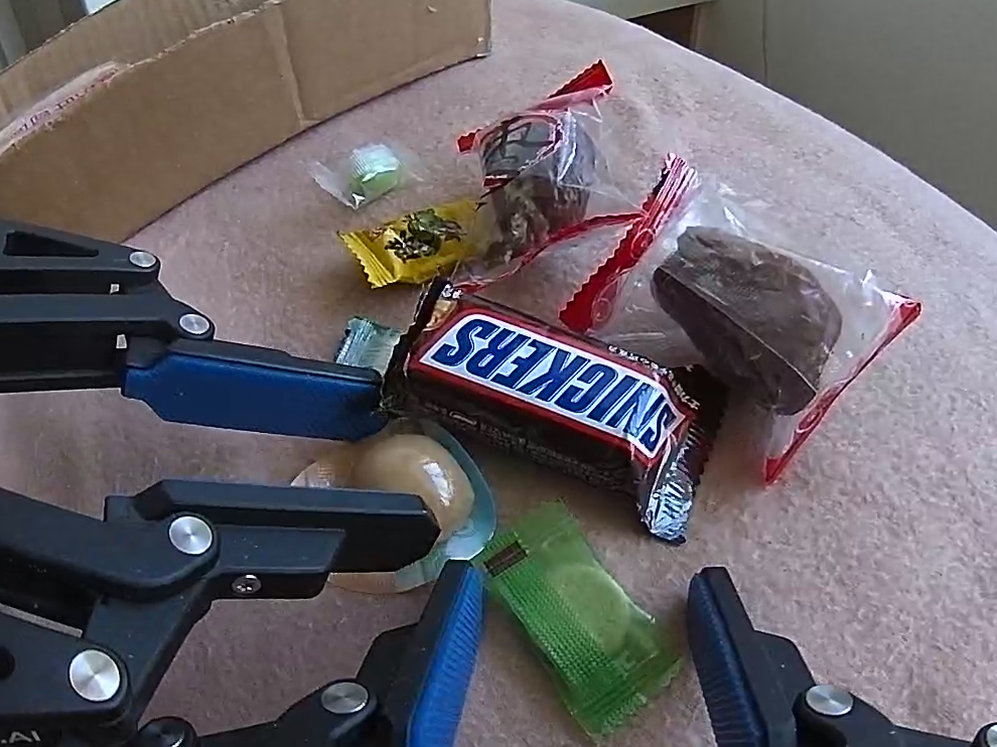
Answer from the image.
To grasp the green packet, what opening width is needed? around 2.1 cm
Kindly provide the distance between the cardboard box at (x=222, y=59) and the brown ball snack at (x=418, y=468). around 16.7 cm
